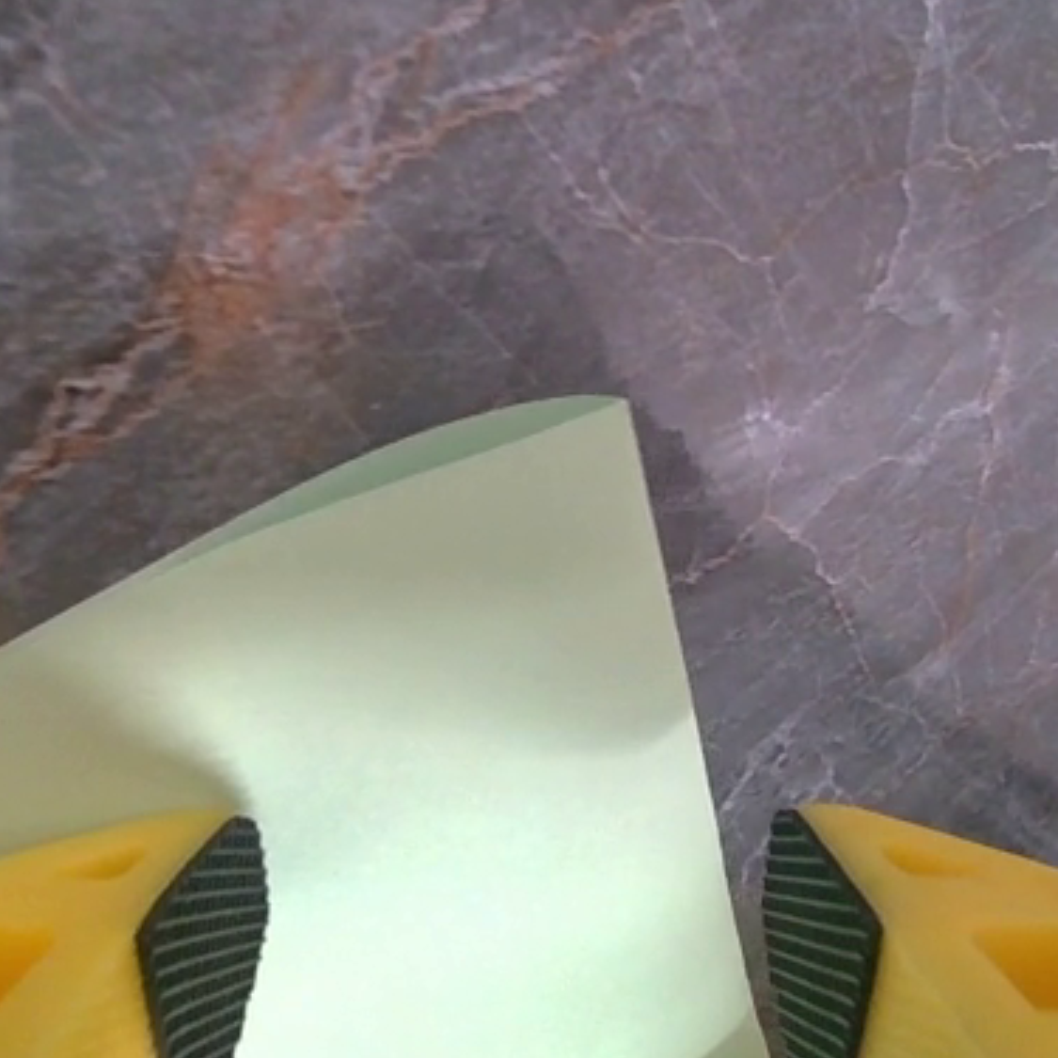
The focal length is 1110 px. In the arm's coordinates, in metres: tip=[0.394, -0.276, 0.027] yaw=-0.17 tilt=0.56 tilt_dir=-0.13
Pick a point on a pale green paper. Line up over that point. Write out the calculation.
Pale green paper: pixel (421, 655)
Going straight down, the gripper lands at: (450, 785)
Gap right in the picture ≈ -0.002 m
Gap up in the picture ≈ 0.015 m
Picture right, in the arm's axes = (cos(yaw), sin(yaw)) = (cos(-0.17), sin(-0.17)) = (0.986, -0.169)
Picture up, in the arm's axes = (-sin(yaw), cos(yaw)) = (0.169, 0.986)
Move = gap right * picture right + gap up * picture up = -0.002 * (0.986, -0.169) + 0.015 * (0.169, 0.986) = (0.001, 0.015) m
New position = tip + move = (0.394, -0.276) + (0.001, 0.015) = (0.395, -0.261) m
Length of the move = sqrt(0.001^2 + 0.015^2) = 0.015 m
Already lined up (within 0.02 m)? 0.015 < 0.02, so yes
